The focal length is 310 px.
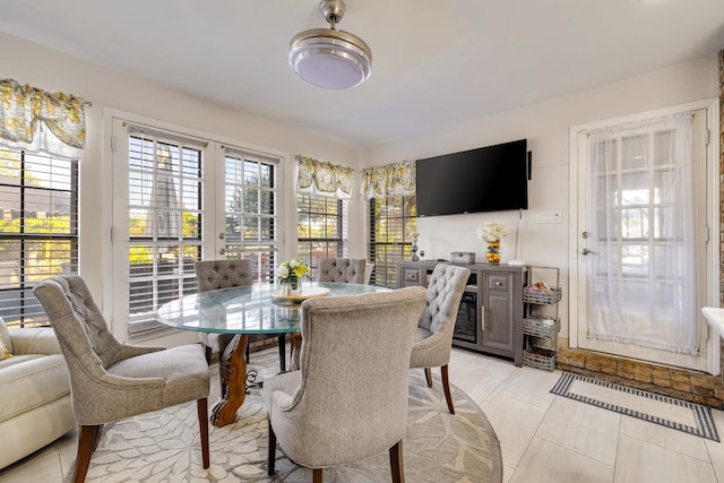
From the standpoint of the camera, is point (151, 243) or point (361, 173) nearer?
point (151, 243)

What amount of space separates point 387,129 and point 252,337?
115 inches

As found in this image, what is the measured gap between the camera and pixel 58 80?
2.35 meters

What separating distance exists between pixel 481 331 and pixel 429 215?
151 cm

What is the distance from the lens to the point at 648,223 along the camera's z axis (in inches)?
104

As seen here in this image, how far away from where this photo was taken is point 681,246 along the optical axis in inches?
98.7

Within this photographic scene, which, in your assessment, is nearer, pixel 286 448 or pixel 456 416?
pixel 286 448

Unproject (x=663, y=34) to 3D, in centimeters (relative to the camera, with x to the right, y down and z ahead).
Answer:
(209, -144, 216)

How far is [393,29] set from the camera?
6.85 feet

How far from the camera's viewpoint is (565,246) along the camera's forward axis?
3.07 meters

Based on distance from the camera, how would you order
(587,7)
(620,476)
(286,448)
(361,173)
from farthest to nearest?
1. (361,173)
2. (587,7)
3. (620,476)
4. (286,448)

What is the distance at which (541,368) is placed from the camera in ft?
9.29

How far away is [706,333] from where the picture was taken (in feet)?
8.05

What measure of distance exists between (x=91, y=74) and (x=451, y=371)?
12.8 feet

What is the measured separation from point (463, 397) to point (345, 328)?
5.85ft

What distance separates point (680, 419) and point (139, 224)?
171 inches

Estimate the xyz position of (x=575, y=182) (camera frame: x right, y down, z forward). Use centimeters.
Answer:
(207, -57, 303)

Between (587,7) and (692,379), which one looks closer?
(587,7)

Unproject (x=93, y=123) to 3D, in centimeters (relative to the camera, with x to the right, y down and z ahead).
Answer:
(-216, -95, 250)

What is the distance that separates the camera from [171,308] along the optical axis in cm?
190

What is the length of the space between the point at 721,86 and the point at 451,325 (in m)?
2.64

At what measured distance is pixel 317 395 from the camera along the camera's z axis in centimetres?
106

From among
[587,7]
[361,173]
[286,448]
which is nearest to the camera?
[286,448]
